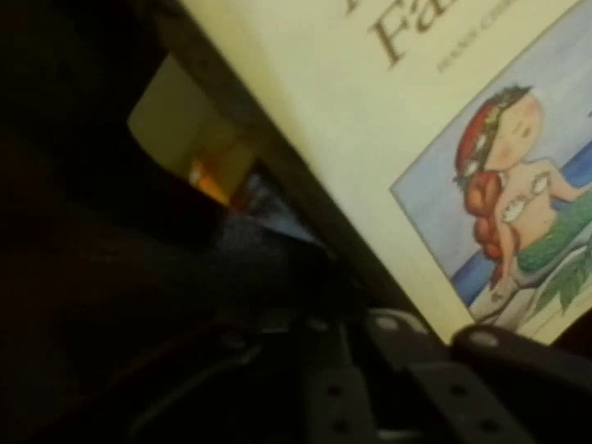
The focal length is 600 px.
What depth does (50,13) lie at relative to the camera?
124mm

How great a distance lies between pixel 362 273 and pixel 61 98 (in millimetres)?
85

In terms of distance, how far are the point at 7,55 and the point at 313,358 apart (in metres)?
0.089

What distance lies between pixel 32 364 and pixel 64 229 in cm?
4.0

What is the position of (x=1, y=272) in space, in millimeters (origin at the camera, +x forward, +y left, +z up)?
(138, 72, -12)

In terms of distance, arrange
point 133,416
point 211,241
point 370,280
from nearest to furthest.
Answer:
point 133,416 < point 370,280 < point 211,241

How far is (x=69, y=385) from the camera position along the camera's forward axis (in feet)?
0.537

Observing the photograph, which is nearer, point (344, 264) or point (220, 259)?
point (344, 264)

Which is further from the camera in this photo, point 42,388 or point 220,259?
point 220,259

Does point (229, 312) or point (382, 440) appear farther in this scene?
point (229, 312)

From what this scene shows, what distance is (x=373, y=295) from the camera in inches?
6.46

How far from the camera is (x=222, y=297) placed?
0.189 meters

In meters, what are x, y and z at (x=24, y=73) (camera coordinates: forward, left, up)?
(0.125, 0.059, 0.033)

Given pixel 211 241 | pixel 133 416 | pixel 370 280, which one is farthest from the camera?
pixel 211 241

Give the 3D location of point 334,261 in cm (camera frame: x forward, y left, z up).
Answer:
(16.4, -1.0, -1.1)

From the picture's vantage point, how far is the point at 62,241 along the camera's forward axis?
14.5 cm

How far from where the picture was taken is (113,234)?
0.155m

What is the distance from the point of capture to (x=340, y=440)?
86 mm

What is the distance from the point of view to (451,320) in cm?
16.8

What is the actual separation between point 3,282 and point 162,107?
0.191 ft

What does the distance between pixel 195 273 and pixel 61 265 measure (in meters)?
0.042

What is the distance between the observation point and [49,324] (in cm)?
15.2
